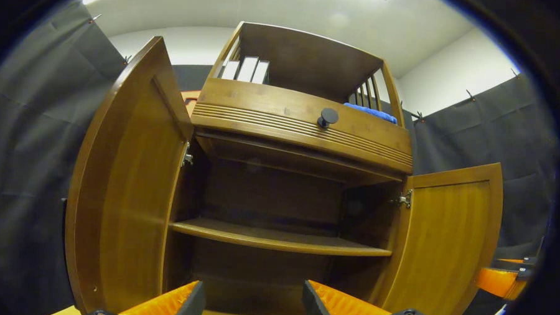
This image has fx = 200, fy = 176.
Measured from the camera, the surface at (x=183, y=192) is 38.3 centimeters away.
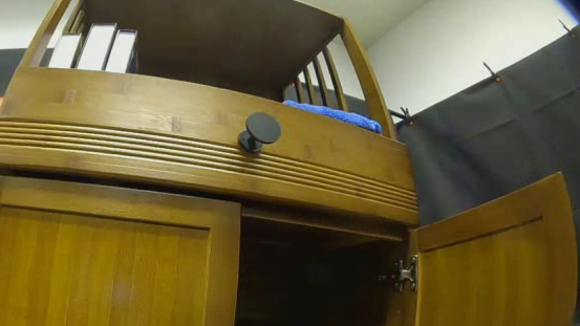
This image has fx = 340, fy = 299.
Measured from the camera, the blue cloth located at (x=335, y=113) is 51.2 centimeters away.
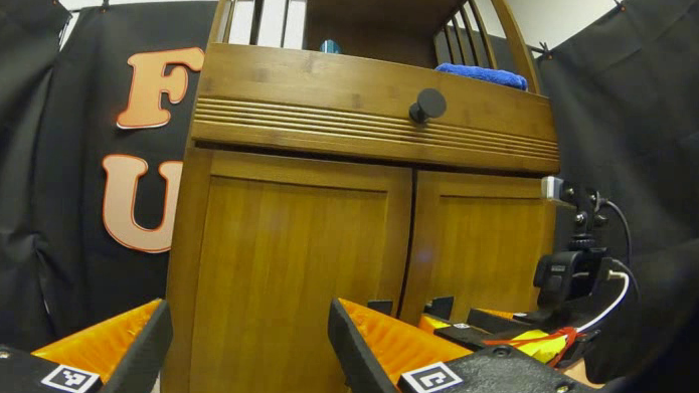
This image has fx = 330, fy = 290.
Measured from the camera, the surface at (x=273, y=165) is 33.4 centimeters away.
